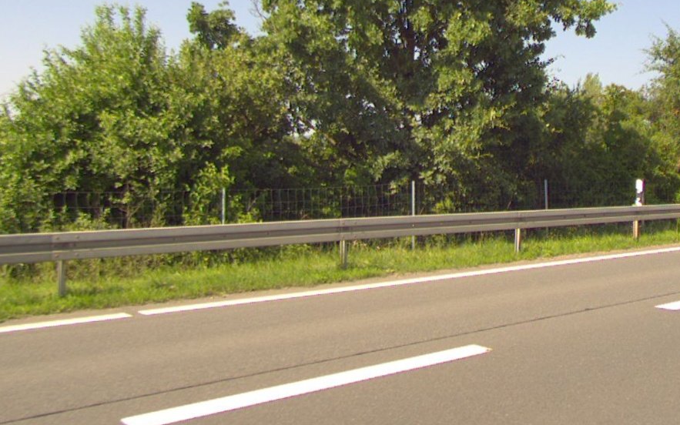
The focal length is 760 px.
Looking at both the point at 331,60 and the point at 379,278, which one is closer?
the point at 379,278

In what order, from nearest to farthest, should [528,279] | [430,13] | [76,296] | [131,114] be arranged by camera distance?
[76,296]
[528,279]
[131,114]
[430,13]

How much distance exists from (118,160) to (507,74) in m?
8.42

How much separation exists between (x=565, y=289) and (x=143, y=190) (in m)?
7.01

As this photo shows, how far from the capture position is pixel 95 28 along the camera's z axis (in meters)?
14.8

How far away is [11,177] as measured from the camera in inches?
476

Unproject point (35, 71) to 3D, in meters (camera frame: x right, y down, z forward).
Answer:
(-5.25, -2.38, 13.58)

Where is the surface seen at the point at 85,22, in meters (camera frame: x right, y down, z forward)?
(-4.79, -3.47, 14.70)

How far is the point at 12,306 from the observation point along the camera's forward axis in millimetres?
8575

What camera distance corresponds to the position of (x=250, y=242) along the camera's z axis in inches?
406

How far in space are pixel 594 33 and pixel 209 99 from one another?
8.31 meters

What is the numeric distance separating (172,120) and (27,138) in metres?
2.25

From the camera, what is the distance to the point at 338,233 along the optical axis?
1117 centimetres

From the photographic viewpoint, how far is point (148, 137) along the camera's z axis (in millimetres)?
12123

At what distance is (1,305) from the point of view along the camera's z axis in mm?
8507

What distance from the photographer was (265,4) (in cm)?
1608

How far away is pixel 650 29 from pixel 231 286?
61.3 ft

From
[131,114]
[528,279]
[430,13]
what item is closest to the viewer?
[528,279]

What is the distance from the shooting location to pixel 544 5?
15.6m

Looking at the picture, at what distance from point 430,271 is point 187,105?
462cm

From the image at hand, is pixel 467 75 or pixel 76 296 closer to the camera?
pixel 76 296

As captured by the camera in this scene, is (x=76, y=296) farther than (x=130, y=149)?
No

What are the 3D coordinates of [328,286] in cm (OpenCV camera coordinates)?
(-14, 93, 1013)
